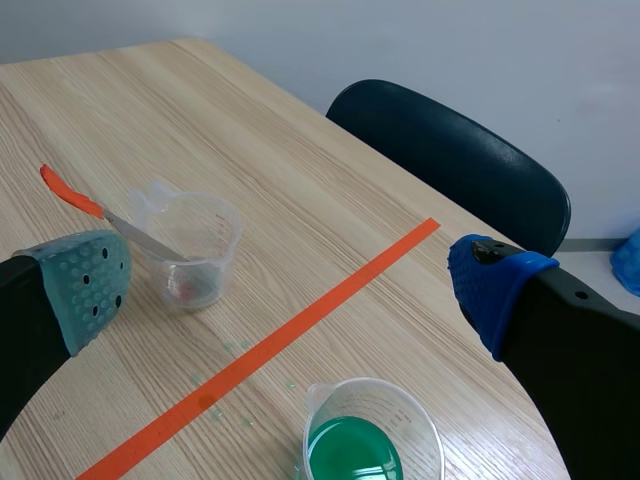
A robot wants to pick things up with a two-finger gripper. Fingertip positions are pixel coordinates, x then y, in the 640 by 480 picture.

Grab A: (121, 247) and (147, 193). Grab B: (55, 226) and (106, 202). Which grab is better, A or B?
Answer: B

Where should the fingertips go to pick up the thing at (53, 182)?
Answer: [[57, 232], [87, 194]]

